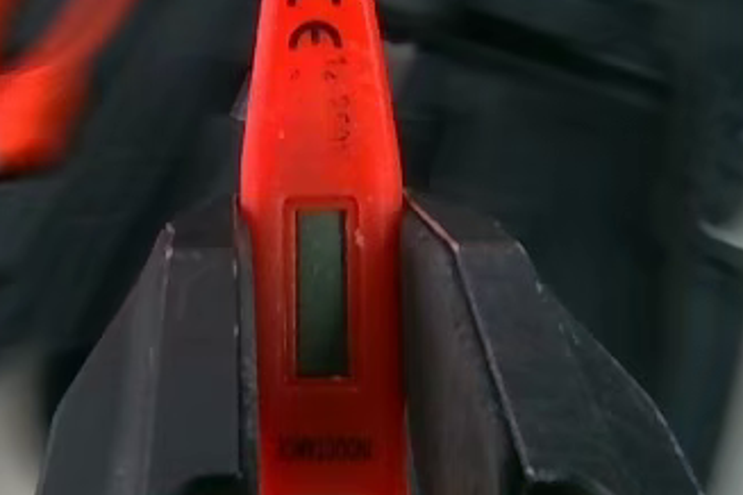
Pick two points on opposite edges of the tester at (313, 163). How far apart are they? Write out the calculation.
Physical span ≈ 1.6 cm
Endpoints: (240, 165), (399, 162)
Apparent span = √((399 - 240)² + (165 - 162)²) = 159 px
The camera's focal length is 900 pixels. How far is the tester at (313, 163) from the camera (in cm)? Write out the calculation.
Depth = focal length × physical span / apparent span = 900 × 1.6 / 159 = 9.1 cm
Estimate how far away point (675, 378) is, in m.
0.195
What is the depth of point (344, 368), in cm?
8.7
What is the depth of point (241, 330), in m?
0.070
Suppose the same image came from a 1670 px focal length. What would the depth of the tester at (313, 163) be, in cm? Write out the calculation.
Depth = focal length × physical span / apparent span = 1670 × 1.6 / 159 = 16.8 cm
